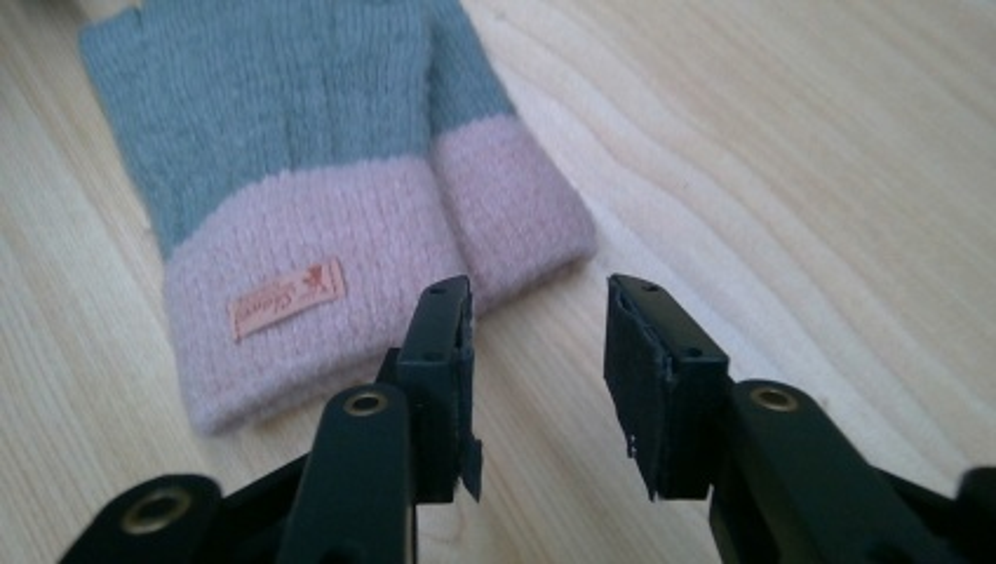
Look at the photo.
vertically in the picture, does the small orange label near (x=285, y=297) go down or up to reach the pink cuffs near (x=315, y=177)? up
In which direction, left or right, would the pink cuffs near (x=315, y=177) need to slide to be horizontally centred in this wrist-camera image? right
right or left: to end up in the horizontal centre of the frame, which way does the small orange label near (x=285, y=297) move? right
